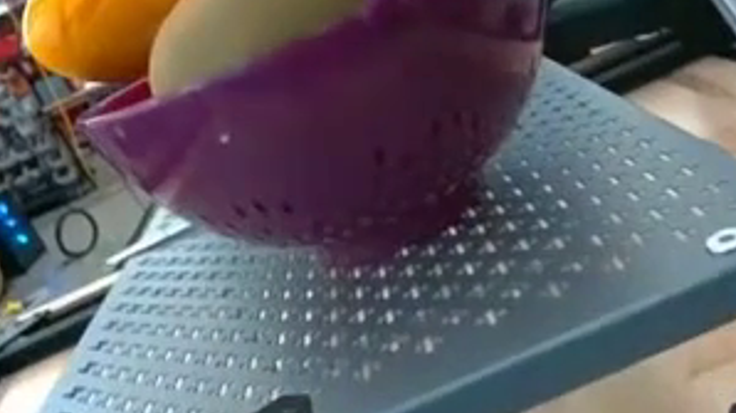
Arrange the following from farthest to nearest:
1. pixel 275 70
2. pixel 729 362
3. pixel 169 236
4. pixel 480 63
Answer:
pixel 169 236
pixel 729 362
pixel 480 63
pixel 275 70

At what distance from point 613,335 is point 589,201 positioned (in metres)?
0.068

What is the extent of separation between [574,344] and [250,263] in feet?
0.555

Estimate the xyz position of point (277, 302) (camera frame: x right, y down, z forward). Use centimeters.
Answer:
(-2.9, 3.2, 26.4)

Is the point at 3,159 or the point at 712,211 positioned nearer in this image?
the point at 712,211

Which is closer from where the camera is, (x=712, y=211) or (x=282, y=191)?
(x=712, y=211)

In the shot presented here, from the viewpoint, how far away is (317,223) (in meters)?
0.231

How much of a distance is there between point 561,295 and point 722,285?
0.037 metres

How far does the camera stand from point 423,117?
213 millimetres

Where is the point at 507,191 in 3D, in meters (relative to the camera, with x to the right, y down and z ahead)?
(0.047, -0.005, 0.266)

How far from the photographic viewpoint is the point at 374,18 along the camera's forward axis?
0.638 feet

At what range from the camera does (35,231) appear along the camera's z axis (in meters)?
4.290

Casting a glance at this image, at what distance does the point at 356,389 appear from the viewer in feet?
0.628

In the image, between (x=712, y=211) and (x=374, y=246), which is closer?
(x=712, y=211)

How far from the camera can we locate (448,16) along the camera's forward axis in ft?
0.667

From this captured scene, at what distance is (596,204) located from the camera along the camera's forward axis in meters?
0.226

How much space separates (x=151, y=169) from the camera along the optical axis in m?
0.212

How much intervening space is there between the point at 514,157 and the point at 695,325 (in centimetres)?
13.6

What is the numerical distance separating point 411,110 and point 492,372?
2.87 inches

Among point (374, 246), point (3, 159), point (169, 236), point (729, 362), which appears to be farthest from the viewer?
point (3, 159)

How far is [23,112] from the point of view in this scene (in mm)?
4385

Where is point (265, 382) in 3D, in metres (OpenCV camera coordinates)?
(-0.027, 0.048, 0.216)

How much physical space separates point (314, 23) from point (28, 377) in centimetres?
70.9
